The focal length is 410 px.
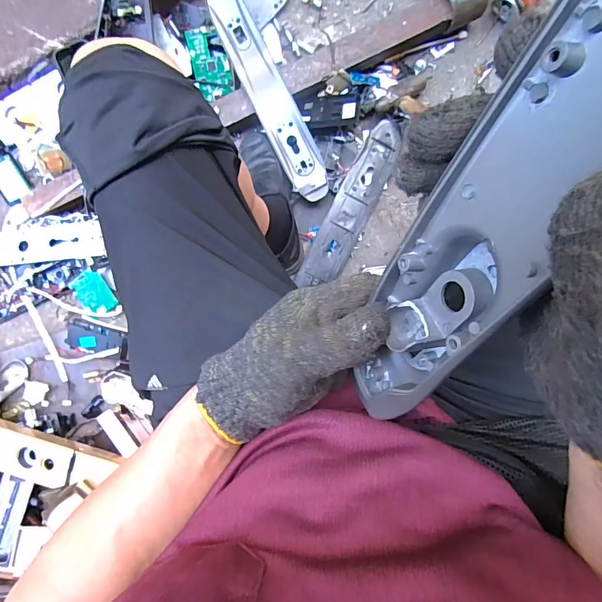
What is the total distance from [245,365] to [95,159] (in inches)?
8.03

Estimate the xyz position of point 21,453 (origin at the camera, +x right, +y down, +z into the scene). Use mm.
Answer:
(-500, 274, 723)

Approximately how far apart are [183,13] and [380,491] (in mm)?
889

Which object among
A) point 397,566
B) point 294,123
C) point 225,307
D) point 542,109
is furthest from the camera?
point 294,123

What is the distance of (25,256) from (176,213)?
26.86 inches

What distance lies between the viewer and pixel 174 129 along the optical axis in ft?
1.053

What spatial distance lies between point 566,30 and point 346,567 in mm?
249

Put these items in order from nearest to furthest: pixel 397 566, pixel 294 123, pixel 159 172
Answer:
pixel 397 566 < pixel 159 172 < pixel 294 123

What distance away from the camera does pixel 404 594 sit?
0.665ft

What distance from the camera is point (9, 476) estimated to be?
29.53 inches

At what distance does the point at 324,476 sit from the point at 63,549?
176 mm

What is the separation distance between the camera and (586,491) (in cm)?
21.6

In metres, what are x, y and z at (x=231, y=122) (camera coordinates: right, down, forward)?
(-0.131, -0.333, 0.777)

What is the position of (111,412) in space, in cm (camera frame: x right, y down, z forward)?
(-34.4, 20.3, 73.7)

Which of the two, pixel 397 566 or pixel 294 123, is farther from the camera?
pixel 294 123

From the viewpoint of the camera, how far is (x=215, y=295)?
0.355 meters

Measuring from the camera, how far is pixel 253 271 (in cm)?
36.4

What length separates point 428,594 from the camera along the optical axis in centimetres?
20.2

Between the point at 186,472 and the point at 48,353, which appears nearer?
the point at 186,472

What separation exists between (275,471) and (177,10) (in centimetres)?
86.6

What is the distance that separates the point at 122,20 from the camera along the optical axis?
2.411ft

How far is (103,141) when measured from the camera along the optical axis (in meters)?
0.309
